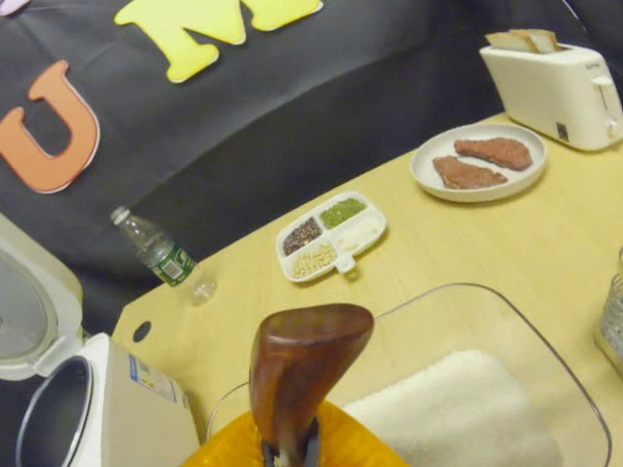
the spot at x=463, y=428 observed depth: 0.18 m
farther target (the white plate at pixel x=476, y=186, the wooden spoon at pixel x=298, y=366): the white plate
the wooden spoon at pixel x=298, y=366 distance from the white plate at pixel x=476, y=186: 0.39 m
